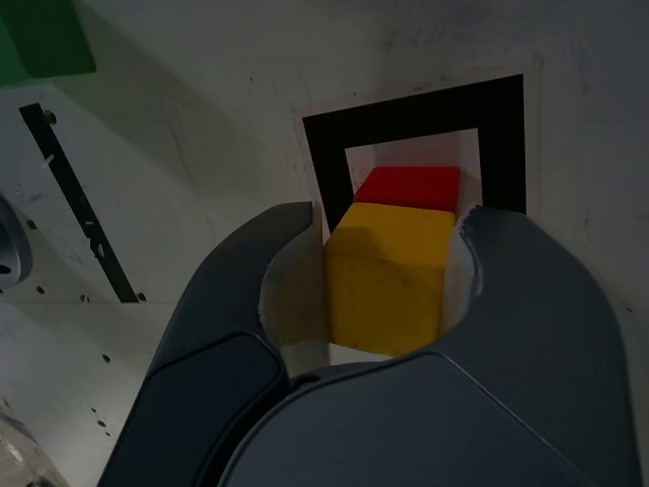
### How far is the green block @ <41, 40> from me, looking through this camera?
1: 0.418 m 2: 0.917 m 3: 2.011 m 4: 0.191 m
4

